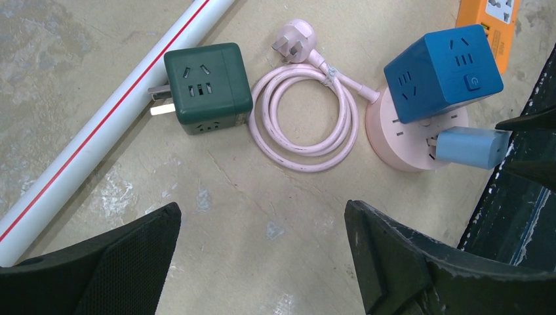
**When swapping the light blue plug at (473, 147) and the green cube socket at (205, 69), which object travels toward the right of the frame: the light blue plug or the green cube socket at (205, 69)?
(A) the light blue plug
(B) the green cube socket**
B

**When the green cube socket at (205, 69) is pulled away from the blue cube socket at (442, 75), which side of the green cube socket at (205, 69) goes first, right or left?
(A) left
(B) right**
A

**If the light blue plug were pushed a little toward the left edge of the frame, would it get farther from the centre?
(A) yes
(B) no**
B

